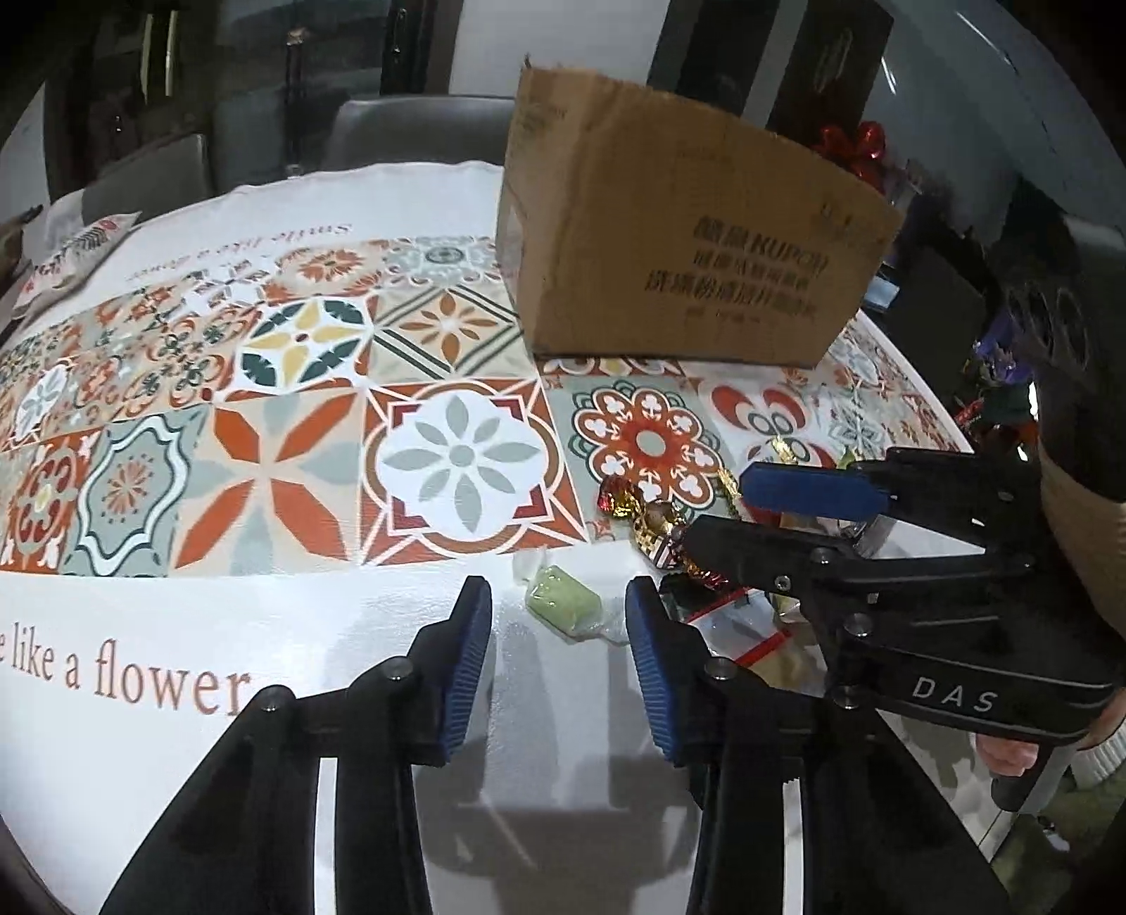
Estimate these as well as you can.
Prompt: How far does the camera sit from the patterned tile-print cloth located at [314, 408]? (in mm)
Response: I'd say 187 millimeters.

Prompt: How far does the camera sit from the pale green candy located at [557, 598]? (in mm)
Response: I'd say 152 millimeters.

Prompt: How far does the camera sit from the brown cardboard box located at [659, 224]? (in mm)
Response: I'd say 172 millimeters.

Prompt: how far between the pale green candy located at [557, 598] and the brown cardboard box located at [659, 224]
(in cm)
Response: Just about 16.9 centimeters.

